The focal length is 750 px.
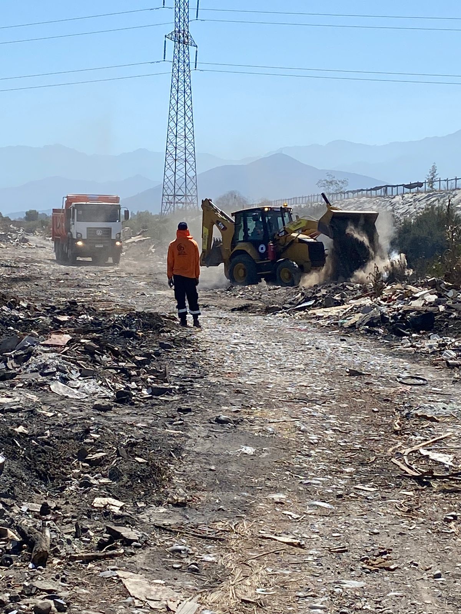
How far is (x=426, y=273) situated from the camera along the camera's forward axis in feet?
55.7

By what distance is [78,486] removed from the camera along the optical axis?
5.06 metres

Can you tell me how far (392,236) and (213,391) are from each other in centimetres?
1406

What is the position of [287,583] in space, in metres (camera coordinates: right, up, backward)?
(0.29, -1.40, -3.82)

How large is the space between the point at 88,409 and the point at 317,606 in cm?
377

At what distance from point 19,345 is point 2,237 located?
127 feet

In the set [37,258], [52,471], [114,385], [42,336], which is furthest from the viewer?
[37,258]

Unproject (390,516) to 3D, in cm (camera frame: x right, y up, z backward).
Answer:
(101, -133, -477)

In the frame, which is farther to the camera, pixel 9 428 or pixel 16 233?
pixel 16 233

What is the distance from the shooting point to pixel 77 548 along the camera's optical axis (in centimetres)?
412

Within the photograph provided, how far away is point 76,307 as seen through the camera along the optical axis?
13.8 metres

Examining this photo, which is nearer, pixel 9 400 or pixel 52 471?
pixel 52 471

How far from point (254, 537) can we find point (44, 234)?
54678 millimetres

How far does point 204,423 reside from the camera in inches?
267

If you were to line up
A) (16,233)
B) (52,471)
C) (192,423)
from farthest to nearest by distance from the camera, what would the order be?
1. (16,233)
2. (192,423)
3. (52,471)

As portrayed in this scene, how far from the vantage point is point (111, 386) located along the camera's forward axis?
7.96m

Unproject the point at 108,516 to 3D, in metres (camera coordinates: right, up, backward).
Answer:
(-0.74, -1.28, -4.59)

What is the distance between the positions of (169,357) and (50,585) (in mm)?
6248

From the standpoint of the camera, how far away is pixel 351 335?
12.3 metres

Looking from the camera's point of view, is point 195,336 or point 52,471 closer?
point 52,471

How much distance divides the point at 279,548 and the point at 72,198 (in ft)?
94.9

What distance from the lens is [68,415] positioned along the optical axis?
261 inches

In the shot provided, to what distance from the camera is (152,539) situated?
4328 mm
